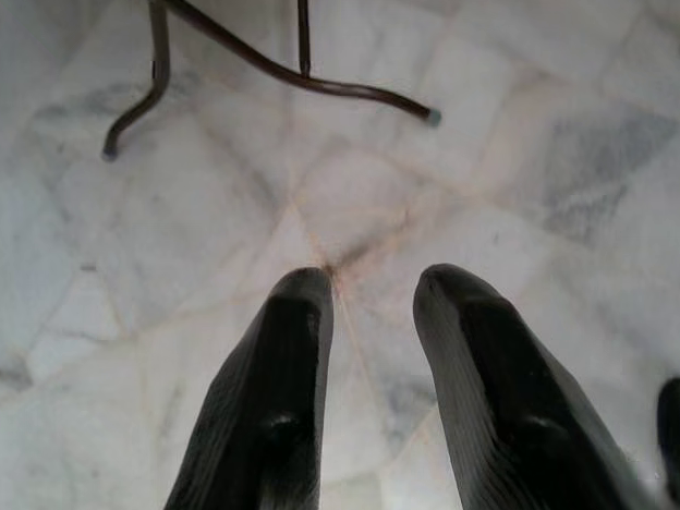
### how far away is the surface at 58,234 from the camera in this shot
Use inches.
34.5 in

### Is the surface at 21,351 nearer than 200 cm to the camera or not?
yes

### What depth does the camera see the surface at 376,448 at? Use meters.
0.660 m

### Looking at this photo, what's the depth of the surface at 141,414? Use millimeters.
760 mm

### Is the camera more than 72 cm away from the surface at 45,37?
yes

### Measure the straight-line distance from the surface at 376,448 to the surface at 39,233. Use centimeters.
76.6 cm

